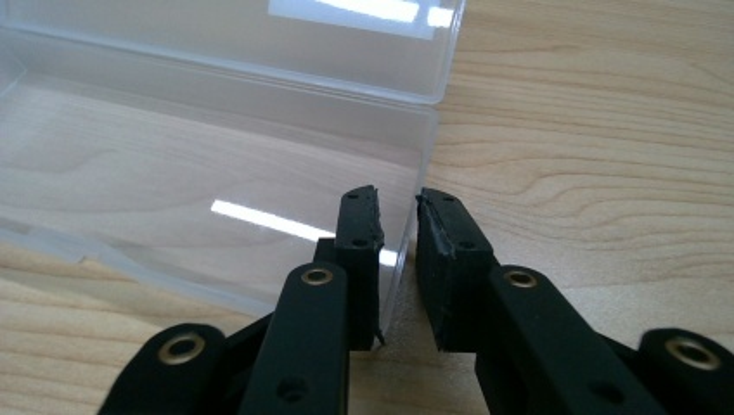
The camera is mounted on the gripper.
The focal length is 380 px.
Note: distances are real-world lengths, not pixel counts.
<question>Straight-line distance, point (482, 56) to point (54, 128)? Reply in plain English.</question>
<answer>A string stretched from point (482, 56) to point (54, 128) would measure 0.170 meters.</answer>
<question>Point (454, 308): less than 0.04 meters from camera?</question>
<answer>no</answer>
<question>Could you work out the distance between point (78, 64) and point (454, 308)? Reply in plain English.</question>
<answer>Measured in 3D, the distance from point (78, 64) to point (454, 308) is 0.167 meters.</answer>
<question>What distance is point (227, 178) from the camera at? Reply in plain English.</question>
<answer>The distance from the camera to point (227, 178) is 0.128 meters.</answer>
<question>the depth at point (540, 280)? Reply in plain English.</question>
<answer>In camera coordinates, point (540, 280) has a depth of 0.069 meters.</answer>
